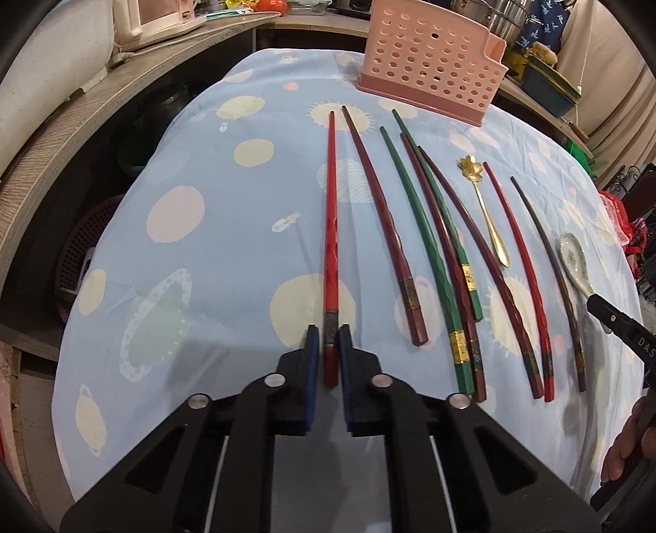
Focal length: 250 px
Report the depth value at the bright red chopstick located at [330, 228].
15.6cm
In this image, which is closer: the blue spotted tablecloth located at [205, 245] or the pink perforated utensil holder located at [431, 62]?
the blue spotted tablecloth
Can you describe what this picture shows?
A black two-fingered gripper reaches over a light blue patterned cloth holding red, green and dark chopsticks, a gold spoon and another spoon with a black handle, with a pink basket at the far edge.
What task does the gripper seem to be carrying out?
It seems to be picking up or sorting chopsticks laid out on a cloth-covered surface.
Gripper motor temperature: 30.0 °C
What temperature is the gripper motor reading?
30.0 °C
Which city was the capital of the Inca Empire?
Cusco was the capital of the Inca Empire.
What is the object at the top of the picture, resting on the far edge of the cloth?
It is a pink plastic basket with rows of holes in its side.
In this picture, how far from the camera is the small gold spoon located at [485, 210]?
18.8cm
